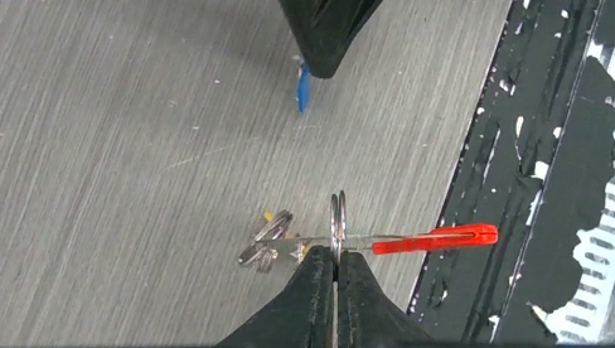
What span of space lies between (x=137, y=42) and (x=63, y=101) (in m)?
0.06

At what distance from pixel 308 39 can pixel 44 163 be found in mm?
208

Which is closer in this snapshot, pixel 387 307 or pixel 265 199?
pixel 387 307

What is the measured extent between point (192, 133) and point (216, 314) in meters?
0.12

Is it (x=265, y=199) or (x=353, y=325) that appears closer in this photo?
(x=353, y=325)

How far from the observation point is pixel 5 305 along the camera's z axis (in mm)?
360

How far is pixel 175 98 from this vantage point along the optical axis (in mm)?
375

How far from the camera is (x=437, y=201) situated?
36.4 cm

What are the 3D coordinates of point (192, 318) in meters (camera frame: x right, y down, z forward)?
(-0.075, 0.094, 0.357)

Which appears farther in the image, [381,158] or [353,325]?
[381,158]

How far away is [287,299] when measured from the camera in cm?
10.3

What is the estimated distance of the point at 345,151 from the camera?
14.53 inches

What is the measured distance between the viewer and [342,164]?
1.207 ft

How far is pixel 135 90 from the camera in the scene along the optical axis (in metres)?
0.38

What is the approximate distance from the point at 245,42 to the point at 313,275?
11.33 inches

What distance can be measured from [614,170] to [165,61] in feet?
1.04

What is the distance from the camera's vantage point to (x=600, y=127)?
0.37m

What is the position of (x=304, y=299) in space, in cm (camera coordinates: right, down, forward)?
(0.0, 2.4, 10.2)

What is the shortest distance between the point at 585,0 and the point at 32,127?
1.288 feet

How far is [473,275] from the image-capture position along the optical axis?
1.172 feet

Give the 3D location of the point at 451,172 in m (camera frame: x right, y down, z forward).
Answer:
(0.099, -0.001, 0.366)
